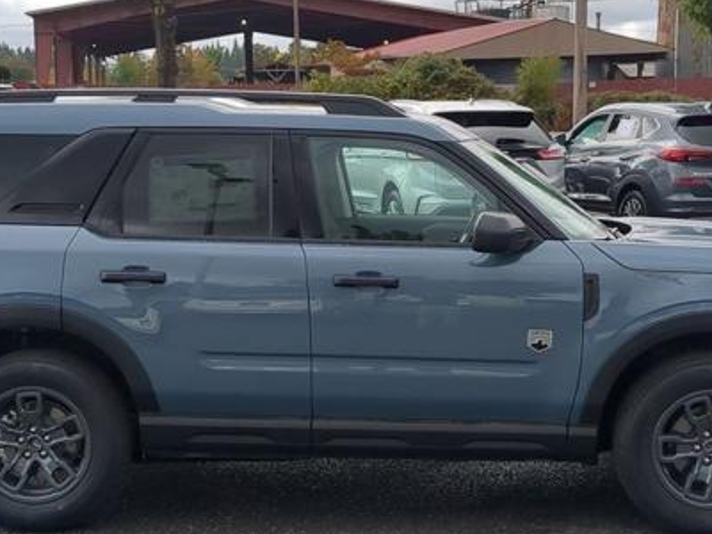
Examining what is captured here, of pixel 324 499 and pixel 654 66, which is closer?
pixel 324 499

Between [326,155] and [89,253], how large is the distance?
1.07m

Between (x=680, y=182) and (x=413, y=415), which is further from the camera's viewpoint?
(x=680, y=182)

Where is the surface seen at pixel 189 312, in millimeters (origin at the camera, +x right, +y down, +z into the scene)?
(-681, 186, 5279)

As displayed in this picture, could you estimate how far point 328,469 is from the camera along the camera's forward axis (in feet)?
21.0

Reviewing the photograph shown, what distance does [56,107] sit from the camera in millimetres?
5623

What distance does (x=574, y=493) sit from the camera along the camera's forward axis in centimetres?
598

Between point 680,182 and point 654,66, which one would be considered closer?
point 680,182

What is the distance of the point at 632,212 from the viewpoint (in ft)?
47.0

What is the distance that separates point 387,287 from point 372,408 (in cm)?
50

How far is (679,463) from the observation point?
17.3 feet

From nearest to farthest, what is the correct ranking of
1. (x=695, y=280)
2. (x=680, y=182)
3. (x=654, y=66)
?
(x=695, y=280)
(x=680, y=182)
(x=654, y=66)

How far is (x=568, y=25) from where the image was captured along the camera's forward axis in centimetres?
5596

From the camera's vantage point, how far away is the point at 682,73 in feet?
223

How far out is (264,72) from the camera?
58.5m

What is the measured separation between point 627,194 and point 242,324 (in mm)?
9853

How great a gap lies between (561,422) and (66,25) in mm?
53065

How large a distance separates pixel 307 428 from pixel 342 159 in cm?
116

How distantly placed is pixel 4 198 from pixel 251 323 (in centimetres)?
121

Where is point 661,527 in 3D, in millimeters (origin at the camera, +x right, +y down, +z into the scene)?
(1272, 1086, 5331)

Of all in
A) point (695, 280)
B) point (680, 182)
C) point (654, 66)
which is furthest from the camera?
point (654, 66)

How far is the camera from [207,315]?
5.27 metres

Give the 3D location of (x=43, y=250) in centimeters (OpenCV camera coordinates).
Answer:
(-130, -7, 538)
